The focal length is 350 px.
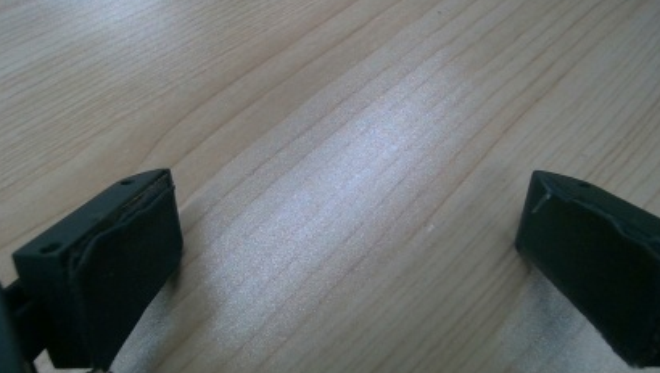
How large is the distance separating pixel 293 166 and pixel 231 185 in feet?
0.064

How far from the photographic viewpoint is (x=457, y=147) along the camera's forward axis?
111mm

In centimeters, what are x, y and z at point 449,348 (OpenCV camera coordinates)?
(3.1, 4.1, 8.9)

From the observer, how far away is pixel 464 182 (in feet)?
0.350

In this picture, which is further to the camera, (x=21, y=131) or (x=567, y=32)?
(x=567, y=32)

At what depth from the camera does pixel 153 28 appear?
0.418 ft

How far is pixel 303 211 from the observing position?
0.334ft

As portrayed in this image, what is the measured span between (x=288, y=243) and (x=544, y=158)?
8.4 cm

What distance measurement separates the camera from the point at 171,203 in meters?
0.079

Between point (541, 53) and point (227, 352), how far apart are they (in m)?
0.143

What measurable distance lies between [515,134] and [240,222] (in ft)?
0.300

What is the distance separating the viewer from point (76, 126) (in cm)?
11.1

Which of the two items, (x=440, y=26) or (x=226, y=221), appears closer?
(x=226, y=221)

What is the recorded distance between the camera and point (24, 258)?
0.162ft

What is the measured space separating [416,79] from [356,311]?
0.260 ft

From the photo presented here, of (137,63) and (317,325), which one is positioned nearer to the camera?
(317,325)

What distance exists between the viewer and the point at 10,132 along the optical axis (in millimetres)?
109

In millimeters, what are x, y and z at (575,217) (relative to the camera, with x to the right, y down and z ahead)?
(47, 6, 67)

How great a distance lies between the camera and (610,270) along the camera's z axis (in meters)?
0.061

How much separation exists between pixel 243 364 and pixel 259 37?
0.349ft

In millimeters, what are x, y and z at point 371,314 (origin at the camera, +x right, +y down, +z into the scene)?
(11, 34, 91)
